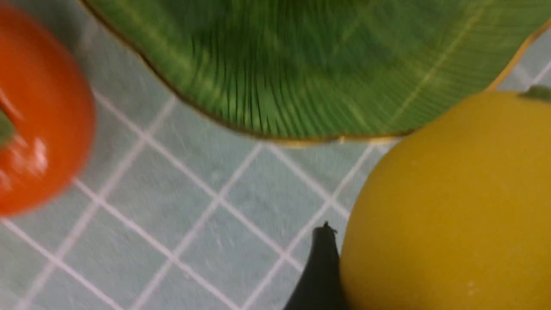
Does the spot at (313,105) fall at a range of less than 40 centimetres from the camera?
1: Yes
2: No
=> 1: Yes
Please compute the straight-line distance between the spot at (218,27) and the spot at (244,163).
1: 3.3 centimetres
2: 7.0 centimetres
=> 2: 7.0 centimetres
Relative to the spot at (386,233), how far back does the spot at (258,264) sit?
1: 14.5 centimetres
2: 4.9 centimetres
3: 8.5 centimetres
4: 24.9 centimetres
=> 1: 14.5 centimetres
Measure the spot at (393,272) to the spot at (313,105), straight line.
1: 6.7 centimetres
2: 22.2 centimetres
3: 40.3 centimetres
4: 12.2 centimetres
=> 4: 12.2 centimetres
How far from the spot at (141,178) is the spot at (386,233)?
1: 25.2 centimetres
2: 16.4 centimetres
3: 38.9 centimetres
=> 2: 16.4 centimetres
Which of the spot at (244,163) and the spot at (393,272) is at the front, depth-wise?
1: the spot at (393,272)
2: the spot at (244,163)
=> 1: the spot at (393,272)
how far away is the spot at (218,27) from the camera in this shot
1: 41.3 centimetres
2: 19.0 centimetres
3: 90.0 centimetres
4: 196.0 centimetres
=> 2: 19.0 centimetres
